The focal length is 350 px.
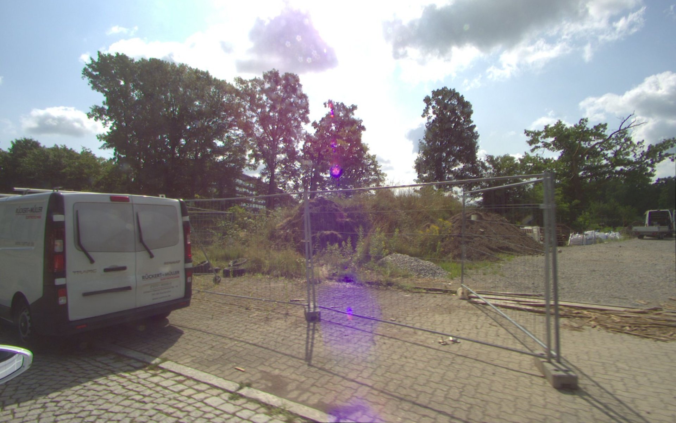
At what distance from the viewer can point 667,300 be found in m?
6.49

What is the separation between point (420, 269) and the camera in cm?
931

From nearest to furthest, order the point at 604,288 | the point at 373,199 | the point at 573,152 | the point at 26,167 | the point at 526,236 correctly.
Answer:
the point at 604,288
the point at 373,199
the point at 526,236
the point at 573,152
the point at 26,167

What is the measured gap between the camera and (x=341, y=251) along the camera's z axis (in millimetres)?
10125

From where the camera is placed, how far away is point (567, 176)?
2052 inches

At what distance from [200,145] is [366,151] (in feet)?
97.5

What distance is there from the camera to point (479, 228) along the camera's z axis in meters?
16.3

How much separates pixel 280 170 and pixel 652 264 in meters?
52.7

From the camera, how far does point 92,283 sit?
13.8 feet

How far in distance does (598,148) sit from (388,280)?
62.1m

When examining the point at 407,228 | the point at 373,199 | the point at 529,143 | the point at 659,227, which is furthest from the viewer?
the point at 529,143

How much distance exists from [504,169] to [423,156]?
44.5 feet

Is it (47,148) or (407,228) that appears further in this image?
(47,148)

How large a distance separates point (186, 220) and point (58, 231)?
65.6 inches

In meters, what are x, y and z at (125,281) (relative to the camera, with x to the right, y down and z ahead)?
(-2.78, 0.80, 4.52)

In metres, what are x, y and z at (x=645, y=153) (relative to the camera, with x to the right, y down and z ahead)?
(43.61, -8.78, 49.12)

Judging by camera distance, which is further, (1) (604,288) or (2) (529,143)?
(2) (529,143)

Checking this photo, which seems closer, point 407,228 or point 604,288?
point 604,288

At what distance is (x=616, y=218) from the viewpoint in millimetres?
58610

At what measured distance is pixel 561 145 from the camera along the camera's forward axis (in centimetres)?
5537

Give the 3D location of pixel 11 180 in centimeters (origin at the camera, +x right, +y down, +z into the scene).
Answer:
(-7332, -803, 7743)

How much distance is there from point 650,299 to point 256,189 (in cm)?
5530

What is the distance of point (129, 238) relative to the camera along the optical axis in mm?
4581
